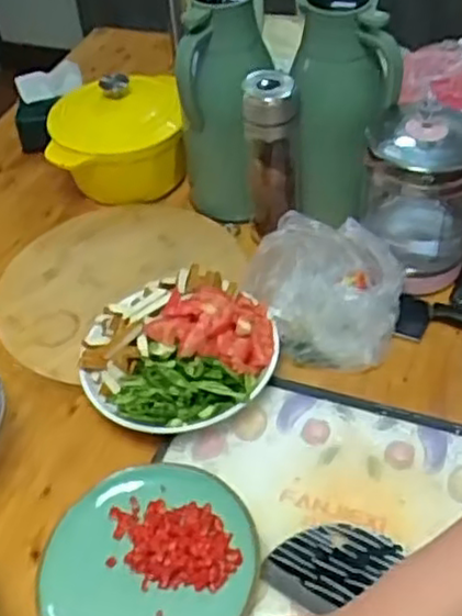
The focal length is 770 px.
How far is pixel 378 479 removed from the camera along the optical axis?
0.779 m

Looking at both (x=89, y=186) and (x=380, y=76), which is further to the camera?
(x=89, y=186)

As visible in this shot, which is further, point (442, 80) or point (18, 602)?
point (442, 80)

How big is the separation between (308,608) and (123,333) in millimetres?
345

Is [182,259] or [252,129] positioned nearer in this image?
[252,129]

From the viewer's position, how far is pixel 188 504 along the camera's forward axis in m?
0.743

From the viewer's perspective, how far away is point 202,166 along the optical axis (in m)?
1.022

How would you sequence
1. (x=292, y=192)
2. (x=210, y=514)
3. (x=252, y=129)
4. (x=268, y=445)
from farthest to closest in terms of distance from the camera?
1. (x=292, y=192)
2. (x=252, y=129)
3. (x=268, y=445)
4. (x=210, y=514)

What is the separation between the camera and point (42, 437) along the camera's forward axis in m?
0.863

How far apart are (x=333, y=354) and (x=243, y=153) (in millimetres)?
310

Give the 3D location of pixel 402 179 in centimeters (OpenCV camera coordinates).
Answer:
(18.9, -14.2, 83.4)

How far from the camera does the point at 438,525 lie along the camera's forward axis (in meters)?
0.736

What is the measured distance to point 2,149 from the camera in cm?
120.2

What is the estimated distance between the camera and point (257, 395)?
83.4cm

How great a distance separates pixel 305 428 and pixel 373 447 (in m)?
0.073

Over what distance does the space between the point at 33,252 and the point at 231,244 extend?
0.868 ft

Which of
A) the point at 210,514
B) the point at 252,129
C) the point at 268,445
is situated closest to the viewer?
the point at 210,514

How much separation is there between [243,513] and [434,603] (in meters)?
0.346

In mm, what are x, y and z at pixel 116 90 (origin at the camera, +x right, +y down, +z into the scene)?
(-161, -305, 1064)

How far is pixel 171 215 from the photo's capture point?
3.506 ft

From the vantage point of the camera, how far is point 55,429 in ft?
2.844

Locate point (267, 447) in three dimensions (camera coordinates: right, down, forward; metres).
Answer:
(0.038, 0.145, 0.816)

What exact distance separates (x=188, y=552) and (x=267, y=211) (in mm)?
463
